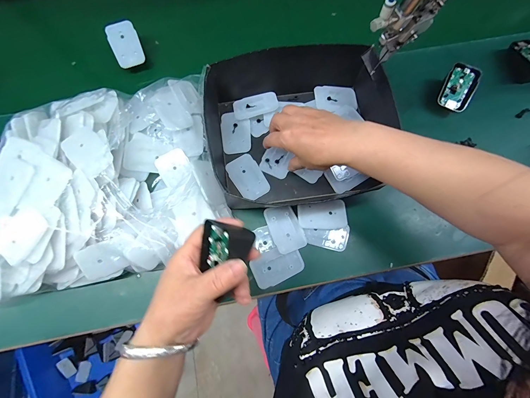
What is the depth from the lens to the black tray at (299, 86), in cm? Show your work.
Edges: (204, 126), (400, 126)
Real size across the view ≈ 28.4 cm
Size in pixels = 400 - 204 = 196 px
Focal length ≈ 260 px
Distance = focal length * real size / size in pixels = 260 * 28.4 / 196 = 37.7 cm
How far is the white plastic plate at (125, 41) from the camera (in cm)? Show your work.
Edges: (117, 22), (133, 67)
Real size across the view ≈ 7.9 cm
Size in pixels = sqrt((133 - 117)^2 + (67 - 22)^2) = 48 px
Distance = focal length * real size / size in pixels = 260 * 7.9 / 48 = 42.8 cm
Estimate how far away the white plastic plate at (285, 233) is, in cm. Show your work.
Edges: (276, 207), (293, 251)
Real size across the view ≈ 6.7 cm
Size in pixels = sqrt((293 - 276)^2 + (251 - 207)^2) = 47 px
Distance = focal length * real size / size in pixels = 260 * 6.7 / 47 = 37.1 cm
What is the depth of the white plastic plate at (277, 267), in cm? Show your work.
Edges: (253, 276), (301, 256)
Real size across the view ≈ 7.1 cm
Size in pixels = sqrt((301 - 253)^2 + (276 - 256)^2) = 52 px
Distance = focal length * real size / size in pixels = 260 * 7.1 / 52 = 35.5 cm
